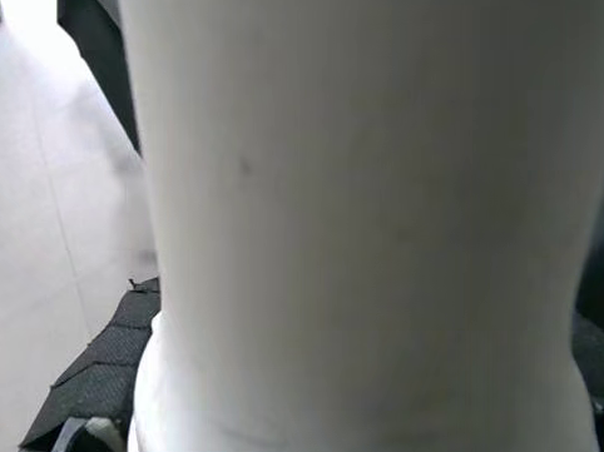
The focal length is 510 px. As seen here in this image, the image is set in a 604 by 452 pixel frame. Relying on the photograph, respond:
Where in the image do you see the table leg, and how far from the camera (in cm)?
(375, 218), 4.6 cm

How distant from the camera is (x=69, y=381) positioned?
2.61 inches

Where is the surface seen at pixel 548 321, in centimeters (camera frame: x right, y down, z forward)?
(3.0, 1.2, 6.2)

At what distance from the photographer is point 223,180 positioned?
4.8 cm

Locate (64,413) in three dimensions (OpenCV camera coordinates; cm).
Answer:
(-2.9, 2.3, 6.2)

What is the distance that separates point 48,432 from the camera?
6.0 cm

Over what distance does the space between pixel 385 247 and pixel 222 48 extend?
0.079 ft

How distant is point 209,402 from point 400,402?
0.072 ft

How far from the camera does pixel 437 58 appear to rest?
42mm

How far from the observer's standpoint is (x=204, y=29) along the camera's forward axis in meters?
0.048

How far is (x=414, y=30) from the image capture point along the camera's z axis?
42 mm

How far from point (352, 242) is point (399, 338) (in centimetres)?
1.3

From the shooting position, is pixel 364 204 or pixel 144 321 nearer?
pixel 364 204

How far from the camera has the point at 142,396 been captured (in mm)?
66

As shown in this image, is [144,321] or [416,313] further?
[144,321]

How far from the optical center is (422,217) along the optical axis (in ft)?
0.150
